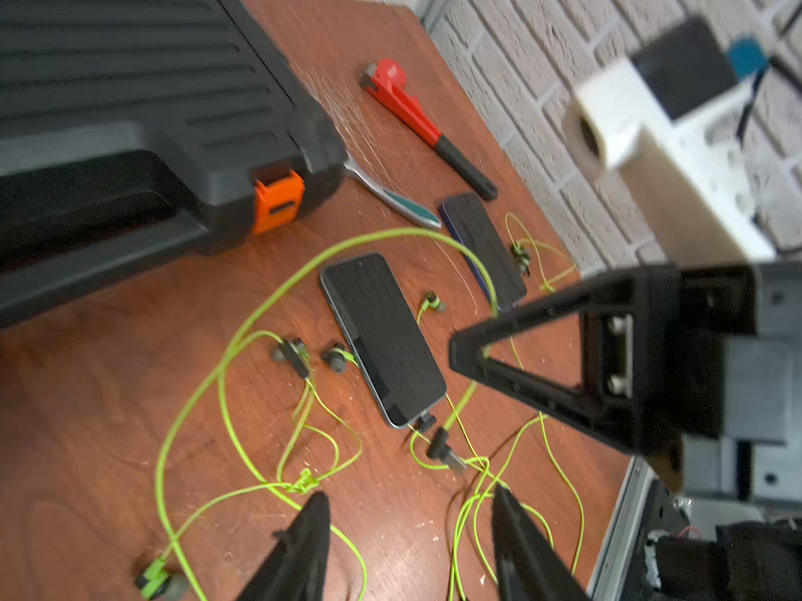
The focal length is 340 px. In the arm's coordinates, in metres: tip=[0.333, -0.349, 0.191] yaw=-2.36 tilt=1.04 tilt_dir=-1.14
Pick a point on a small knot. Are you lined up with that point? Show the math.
Small knot: pixel (305, 485)
Spot straight below the gripper: (286, 496)
Error right in the image ~ 0.011 m
Error up in the image ~ 0.006 m
Image right, in the arm's axes = (cos(yaw), sin(yaw)) = (cos(-2.36), sin(-2.36)) = (-0.710, -0.704)
Image up, in the arm's axes = (-sin(yaw), cos(yaw)) = (0.704, -0.710)
Move = error right * image right + error up * image up = 0.011 * (-0.710, -0.704) + 0.006 * (0.704, -0.710) = (-0.004, -0.012) m
Target = tip + move = (0.333, -0.349) + (-0.004, -0.012) = (0.329, -0.361) m
Length of the move = sqrt((-0.004)**2 + (-0.012)**2) = 0.013 m
Lined up (within 0.02 m)? 0.013 < 0.02, so yes
